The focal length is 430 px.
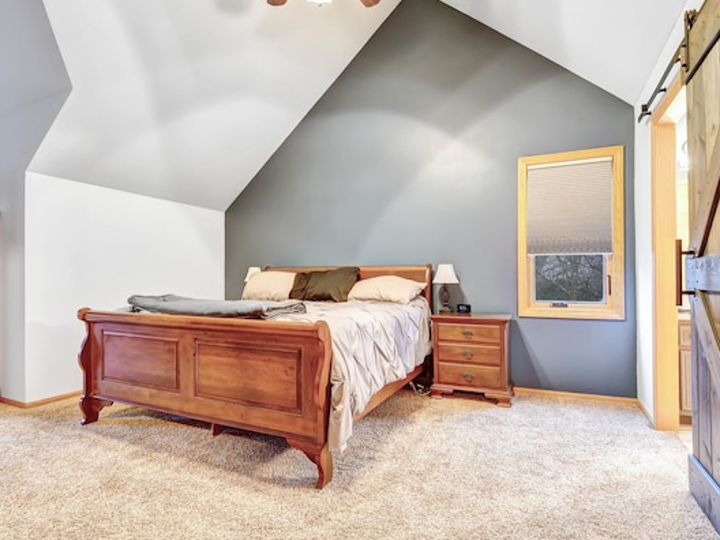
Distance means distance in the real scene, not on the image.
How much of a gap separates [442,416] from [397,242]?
1.81 metres

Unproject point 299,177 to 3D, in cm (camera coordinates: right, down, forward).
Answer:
(-70, -106, 494)

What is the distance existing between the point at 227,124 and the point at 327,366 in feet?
10.1

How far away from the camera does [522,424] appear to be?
306 cm

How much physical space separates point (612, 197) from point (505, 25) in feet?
5.61

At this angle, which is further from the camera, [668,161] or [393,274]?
[393,274]

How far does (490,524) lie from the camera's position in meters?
1.84

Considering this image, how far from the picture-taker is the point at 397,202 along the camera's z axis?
438cm

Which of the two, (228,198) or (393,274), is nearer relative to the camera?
(393,274)

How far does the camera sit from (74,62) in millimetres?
2856

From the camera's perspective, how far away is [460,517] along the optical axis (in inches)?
74.0

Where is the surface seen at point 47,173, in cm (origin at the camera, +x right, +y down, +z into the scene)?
(-262, -80, 350)

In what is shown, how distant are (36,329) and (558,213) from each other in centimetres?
448

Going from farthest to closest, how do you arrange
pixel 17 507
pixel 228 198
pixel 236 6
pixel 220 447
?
1. pixel 228 198
2. pixel 236 6
3. pixel 220 447
4. pixel 17 507

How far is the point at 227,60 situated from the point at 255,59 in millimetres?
293

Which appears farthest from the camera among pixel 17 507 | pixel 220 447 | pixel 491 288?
pixel 491 288

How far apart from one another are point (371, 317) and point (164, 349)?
1.33 m

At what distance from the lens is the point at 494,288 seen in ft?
13.2

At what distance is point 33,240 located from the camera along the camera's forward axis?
3400mm

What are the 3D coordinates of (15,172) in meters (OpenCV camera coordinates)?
(-2.83, -0.80, 3.42)

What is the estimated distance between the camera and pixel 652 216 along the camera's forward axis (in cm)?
299

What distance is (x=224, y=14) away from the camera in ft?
10.9

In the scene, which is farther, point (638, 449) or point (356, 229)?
point (356, 229)
